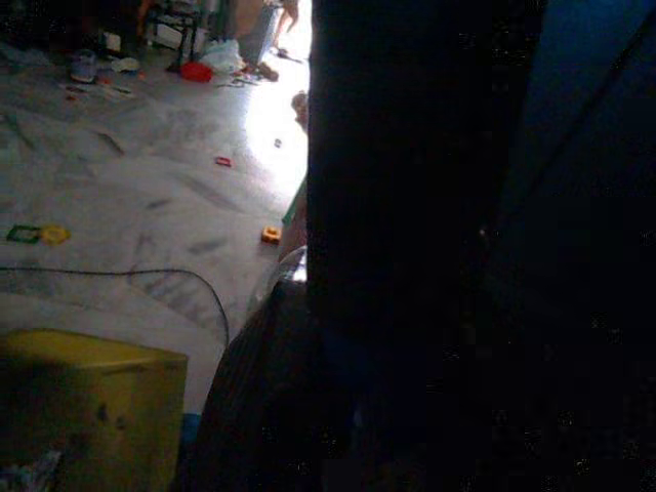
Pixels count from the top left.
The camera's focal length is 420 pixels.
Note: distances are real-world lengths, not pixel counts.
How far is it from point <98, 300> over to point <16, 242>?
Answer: 302 millimetres.
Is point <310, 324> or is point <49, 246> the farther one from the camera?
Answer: Point <49, 246>.
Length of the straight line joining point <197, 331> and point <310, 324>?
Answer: 1074 millimetres.
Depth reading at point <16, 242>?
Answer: 1117 millimetres.
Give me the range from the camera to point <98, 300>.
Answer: 1047 millimetres.
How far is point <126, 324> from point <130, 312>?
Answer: 42 millimetres.
